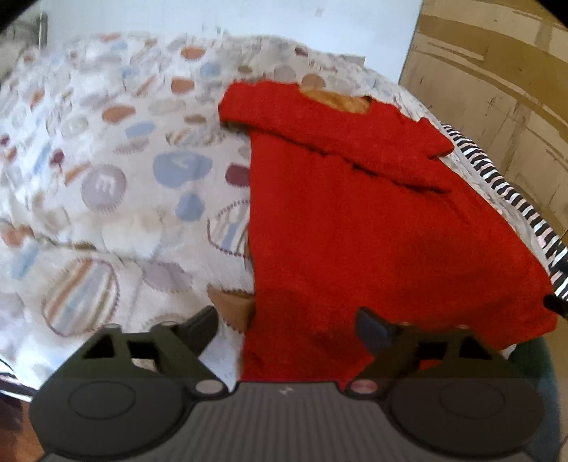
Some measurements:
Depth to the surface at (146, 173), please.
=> approx. 256 mm
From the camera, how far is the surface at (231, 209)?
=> approx. 246 mm
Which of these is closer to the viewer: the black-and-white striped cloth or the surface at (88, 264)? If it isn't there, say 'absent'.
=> the surface at (88, 264)
